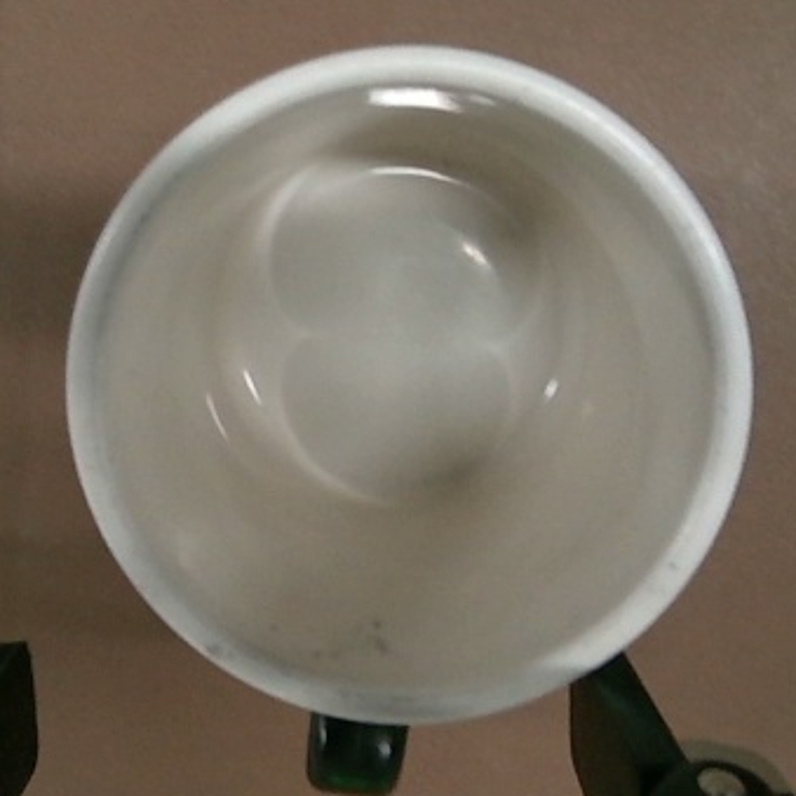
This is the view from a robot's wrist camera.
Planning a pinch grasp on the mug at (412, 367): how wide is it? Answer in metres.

0.114m

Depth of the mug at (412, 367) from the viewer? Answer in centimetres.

19.8cm

